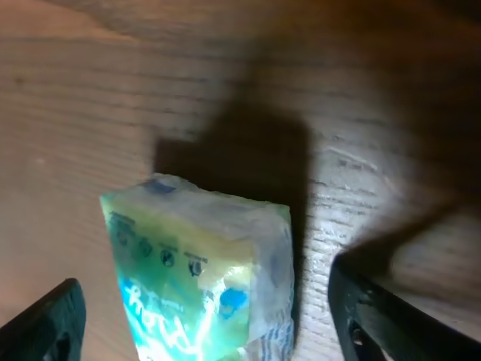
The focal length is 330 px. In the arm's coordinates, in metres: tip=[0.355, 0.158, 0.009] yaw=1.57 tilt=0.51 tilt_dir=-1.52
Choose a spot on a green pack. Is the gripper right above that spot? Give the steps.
Green pack: pixel (200, 271)
Where the gripper would land: (196, 298)
Offset right in the image: about 0.005 m
Offset up in the image: about 0.018 m
Image right, in the arm's axes = (cos(yaw), sin(yaw)) = (cos(1.57), sin(1.57)) = (0.001, 1.000)
Image up, in the arm's axes = (-sin(yaw), cos(yaw)) = (-1.000, 0.001)
Move = offset right * image right + offset up * image up = 0.005 * (0.001, 1.000) + 0.018 * (-1.000, 0.001) = (-0.018, 0.005) m
Goal = tip + move = (0.355, 0.158) + (-0.018, 0.005) = (0.337, 0.163) m
Distance to move = sqrt((-0.018)^2 + 0.005^2) = 0.019 m
Lined up (within 0.02 m)? 0.019 < 0.02, so yes
